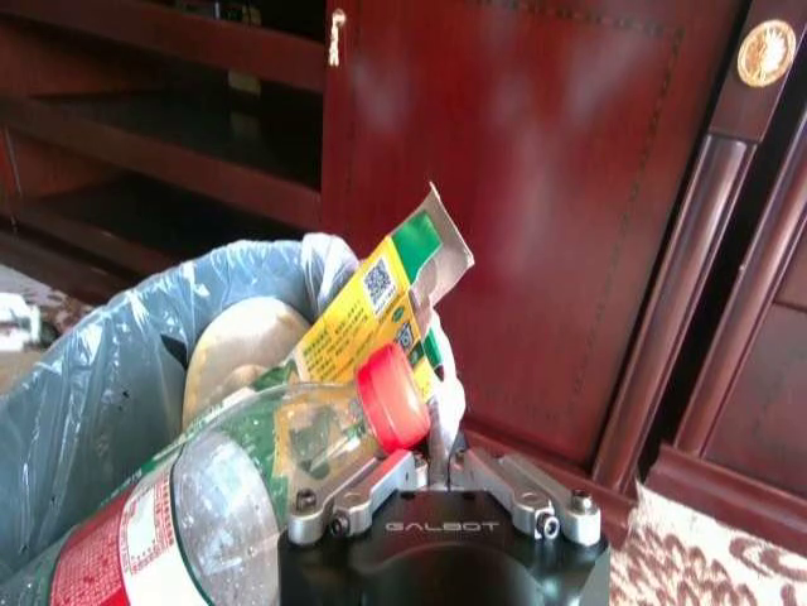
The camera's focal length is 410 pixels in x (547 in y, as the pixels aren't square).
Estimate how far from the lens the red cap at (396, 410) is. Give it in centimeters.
Approximately 15.2 centimeters.
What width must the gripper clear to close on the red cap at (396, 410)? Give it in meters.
Around 0.020 meters, I'd say.
